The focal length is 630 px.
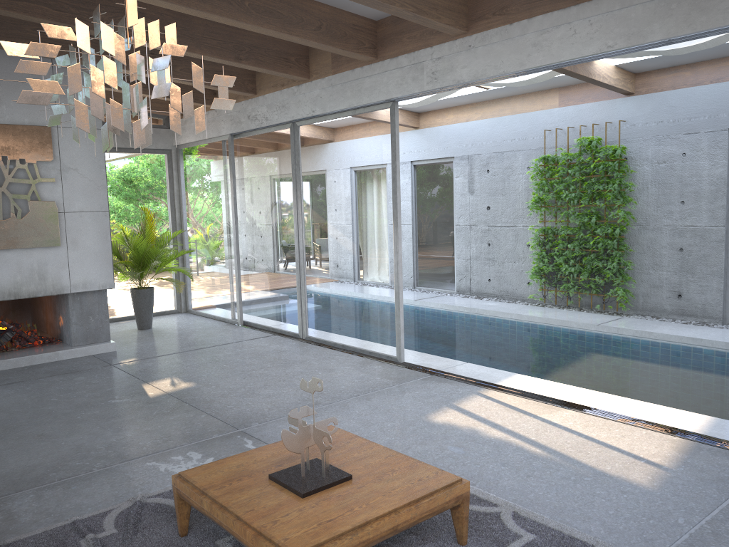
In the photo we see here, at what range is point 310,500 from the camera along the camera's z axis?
290cm

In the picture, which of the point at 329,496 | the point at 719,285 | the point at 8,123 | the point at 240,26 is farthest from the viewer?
the point at 719,285

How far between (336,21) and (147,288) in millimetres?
5048

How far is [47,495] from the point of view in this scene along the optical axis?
383 cm

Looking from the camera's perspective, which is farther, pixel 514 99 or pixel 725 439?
pixel 514 99

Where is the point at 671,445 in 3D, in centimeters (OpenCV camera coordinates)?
(209, 117, 430)

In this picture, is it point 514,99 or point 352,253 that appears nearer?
point 352,253

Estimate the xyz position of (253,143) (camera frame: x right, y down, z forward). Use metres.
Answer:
(-1.51, -1.77, 8.60)

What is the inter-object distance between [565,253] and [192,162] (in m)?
5.89

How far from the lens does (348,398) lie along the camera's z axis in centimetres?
560

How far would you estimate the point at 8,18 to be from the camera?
6.27 metres

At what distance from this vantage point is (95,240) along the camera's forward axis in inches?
297

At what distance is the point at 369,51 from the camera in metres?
6.26

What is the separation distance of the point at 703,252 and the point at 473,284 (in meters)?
3.94

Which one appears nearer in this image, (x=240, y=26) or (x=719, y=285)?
(x=240, y=26)

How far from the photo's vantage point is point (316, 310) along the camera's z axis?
784cm

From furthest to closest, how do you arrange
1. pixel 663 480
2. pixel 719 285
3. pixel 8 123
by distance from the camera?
pixel 719 285 > pixel 8 123 > pixel 663 480

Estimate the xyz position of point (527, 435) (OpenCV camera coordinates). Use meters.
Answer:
(1.18, 1.17, 4.56)

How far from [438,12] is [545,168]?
4941mm

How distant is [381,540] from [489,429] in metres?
2.15

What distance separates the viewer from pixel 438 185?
11736mm

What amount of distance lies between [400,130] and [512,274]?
3.82m

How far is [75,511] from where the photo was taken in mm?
3622
